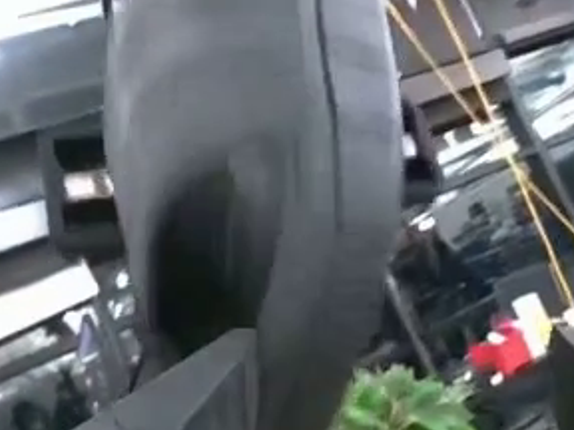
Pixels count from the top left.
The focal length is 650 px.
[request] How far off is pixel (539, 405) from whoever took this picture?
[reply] 400 centimeters
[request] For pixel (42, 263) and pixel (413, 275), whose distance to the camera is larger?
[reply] pixel (413, 275)
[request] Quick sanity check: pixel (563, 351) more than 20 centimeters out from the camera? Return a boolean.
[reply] false
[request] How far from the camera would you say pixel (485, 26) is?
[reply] 477 centimeters
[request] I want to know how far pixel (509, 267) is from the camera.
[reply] 443 centimeters
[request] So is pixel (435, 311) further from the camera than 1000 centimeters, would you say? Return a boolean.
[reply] false
